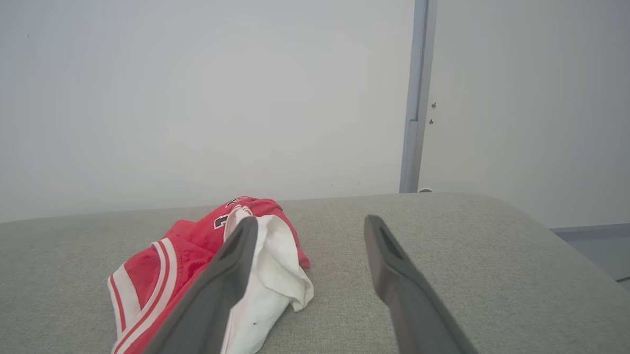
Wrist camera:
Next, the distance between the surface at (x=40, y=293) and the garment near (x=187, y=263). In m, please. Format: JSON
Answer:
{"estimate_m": 0.200}
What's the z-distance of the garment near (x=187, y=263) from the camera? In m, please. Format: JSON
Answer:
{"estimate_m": 0.267}
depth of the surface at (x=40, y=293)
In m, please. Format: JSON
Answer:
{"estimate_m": 0.282}
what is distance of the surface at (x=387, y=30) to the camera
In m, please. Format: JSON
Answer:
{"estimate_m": 0.528}
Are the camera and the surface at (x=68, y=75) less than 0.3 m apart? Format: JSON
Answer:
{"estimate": false}
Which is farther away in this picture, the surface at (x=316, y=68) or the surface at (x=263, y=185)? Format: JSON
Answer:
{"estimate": "surface at (x=263, y=185)"}
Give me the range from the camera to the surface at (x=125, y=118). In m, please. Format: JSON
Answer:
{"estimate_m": 0.558}
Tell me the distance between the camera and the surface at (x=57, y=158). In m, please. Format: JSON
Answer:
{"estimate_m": 0.585}
